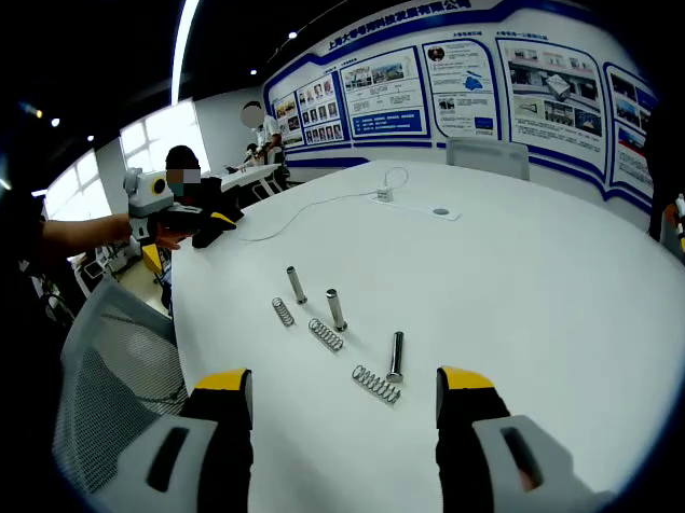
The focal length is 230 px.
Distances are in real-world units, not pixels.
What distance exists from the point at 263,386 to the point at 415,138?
8.377ft

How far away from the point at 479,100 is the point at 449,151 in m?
1.187

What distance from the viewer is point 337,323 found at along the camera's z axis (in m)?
0.260

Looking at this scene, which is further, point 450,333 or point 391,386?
point 450,333

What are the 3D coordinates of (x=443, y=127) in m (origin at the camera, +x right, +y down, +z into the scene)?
(0.986, -1.279, 1.819)

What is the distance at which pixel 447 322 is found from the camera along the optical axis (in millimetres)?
242

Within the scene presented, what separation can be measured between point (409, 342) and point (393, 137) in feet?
8.675

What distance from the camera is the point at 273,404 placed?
0.620ft

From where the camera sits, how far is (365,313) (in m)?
0.283

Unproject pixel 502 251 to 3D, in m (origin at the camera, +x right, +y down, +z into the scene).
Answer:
(0.283, -0.011, 0.333)

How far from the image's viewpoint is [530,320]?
0.672 feet

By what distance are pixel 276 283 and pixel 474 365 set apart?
315mm

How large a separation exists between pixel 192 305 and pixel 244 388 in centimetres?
37.1

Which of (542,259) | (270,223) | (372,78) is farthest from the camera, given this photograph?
(372,78)

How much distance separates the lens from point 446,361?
0.199 meters

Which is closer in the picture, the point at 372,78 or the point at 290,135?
the point at 372,78

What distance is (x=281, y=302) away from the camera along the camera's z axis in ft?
1.035

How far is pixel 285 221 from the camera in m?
0.618

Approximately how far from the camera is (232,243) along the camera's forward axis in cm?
56.8

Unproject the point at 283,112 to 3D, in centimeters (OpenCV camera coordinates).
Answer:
(-113.6, -276.1, 361.9)

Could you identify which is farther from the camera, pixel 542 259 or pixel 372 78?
pixel 372 78

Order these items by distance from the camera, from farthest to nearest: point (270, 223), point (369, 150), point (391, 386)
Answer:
point (369, 150) → point (270, 223) → point (391, 386)

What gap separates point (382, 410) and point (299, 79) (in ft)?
13.560
